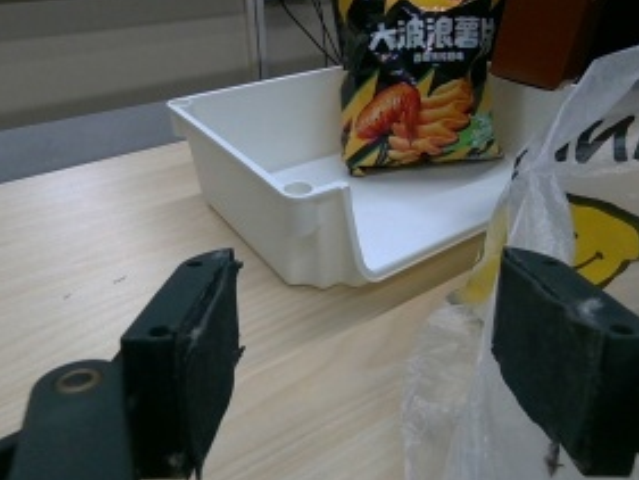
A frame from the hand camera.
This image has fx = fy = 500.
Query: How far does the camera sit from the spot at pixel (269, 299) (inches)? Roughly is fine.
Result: About 12 inches
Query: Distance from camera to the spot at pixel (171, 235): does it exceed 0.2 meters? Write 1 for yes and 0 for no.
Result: 1
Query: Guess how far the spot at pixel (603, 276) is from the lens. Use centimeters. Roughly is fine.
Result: About 25 centimeters
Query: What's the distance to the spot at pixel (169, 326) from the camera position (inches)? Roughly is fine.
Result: About 3 inches
